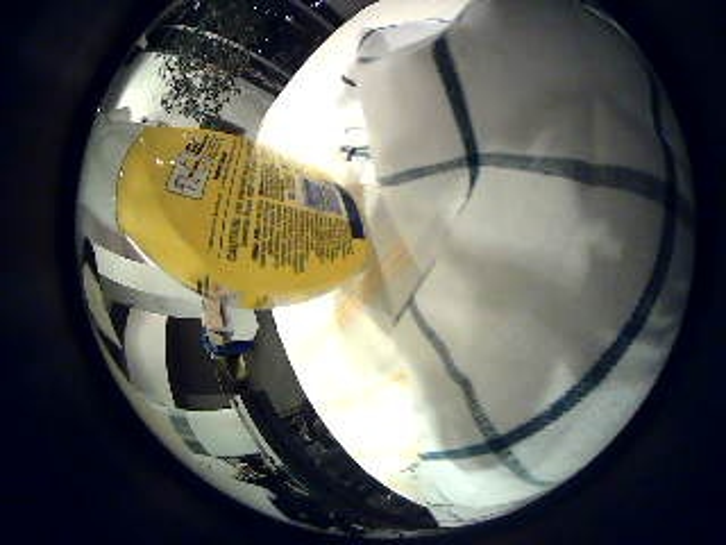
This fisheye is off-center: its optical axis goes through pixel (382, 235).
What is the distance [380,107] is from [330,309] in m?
0.14

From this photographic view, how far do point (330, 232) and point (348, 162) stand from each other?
8.9 cm

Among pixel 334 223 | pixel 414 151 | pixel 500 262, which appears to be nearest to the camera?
pixel 500 262

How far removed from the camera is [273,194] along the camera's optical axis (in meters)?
0.07

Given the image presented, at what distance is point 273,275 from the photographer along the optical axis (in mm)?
60

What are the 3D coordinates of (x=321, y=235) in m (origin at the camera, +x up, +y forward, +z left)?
(-0.005, 0.084, 0.034)

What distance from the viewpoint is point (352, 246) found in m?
0.11

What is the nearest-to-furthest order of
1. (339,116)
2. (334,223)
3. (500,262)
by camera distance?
(500,262)
(334,223)
(339,116)

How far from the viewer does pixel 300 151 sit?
0.755 feet

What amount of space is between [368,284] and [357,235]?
0.04 m

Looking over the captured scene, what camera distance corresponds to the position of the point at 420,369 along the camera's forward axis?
4.5 cm

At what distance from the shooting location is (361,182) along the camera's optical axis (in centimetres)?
13.5

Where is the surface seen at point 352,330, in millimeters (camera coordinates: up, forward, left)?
(-77, 112, 25)

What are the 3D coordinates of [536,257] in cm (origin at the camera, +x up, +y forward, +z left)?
(-0.7, 2.8, -3.1)

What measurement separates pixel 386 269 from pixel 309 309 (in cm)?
9.5

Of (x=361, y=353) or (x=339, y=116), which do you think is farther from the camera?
(x=339, y=116)

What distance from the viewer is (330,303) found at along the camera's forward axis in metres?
0.13

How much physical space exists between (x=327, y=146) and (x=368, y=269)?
0.499ft

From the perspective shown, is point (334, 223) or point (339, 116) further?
point (339, 116)

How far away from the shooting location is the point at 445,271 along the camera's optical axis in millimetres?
51

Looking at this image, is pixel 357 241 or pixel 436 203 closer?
pixel 436 203

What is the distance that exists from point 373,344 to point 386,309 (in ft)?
0.09

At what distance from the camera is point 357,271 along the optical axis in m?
0.11
